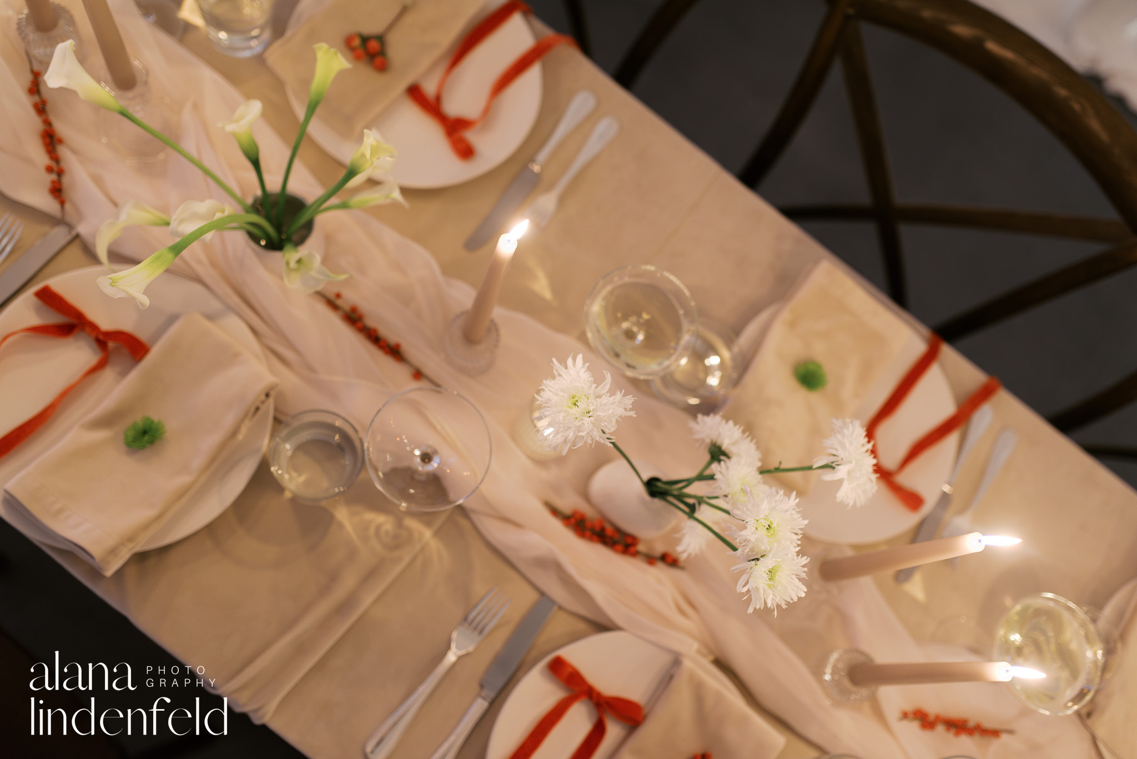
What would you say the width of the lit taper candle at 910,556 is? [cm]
2.0 cm.
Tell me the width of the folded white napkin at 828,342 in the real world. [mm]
127 mm.
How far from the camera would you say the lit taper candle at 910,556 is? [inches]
33.8 in.
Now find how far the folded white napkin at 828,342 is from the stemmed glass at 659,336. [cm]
20.4 cm.
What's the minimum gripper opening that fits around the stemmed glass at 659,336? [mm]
104 mm.
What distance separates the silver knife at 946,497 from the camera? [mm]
1024 mm.
